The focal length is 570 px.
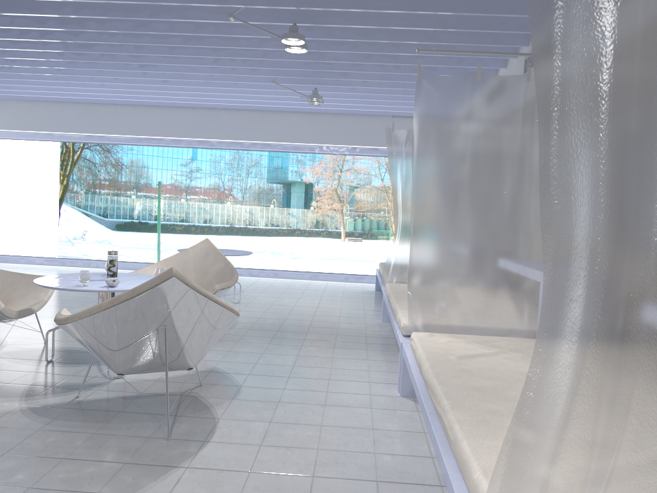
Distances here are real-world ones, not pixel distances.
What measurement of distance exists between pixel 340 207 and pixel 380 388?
6.84m

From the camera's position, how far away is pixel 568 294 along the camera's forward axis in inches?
43.4

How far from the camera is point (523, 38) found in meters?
4.61

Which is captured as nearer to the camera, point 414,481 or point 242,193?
point 414,481

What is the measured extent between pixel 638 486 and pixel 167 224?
9818mm

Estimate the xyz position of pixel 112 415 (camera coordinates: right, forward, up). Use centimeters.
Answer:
(-105, 276, -82)

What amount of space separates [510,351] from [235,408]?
4.65 ft

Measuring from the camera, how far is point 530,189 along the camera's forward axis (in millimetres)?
3233

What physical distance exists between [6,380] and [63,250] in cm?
778

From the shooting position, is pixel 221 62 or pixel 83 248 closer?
pixel 221 62

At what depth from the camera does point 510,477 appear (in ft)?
3.72

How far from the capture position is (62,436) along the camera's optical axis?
249 cm

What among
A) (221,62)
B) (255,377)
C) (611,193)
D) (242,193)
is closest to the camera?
(611,193)

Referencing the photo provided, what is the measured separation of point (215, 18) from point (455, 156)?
2.31 metres

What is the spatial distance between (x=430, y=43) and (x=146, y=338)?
144 inches

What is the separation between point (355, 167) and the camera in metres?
10.0

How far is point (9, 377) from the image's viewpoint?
3.25 meters

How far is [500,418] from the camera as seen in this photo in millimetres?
1837

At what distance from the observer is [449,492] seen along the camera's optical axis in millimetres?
1622

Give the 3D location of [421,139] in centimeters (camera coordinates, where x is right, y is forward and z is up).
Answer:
(53, 322, 60)

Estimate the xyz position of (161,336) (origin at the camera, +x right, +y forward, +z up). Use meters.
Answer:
(-0.77, 2.64, -0.42)

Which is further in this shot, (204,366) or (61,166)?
(61,166)

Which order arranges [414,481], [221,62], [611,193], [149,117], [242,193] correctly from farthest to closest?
[242,193], [149,117], [221,62], [414,481], [611,193]
